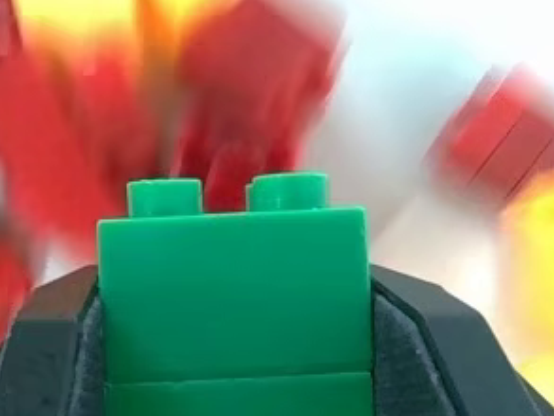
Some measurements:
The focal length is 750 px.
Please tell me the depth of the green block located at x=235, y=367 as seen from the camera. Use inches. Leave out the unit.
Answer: 3.4
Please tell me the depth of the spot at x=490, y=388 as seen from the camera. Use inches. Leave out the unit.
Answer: 2.7
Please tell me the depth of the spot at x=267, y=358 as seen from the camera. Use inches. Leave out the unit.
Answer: 3.4
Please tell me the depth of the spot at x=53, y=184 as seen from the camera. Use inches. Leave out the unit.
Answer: 6.3
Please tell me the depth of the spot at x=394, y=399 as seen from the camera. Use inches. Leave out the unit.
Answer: 3.2
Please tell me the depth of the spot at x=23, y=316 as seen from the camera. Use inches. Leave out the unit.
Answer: 3.0
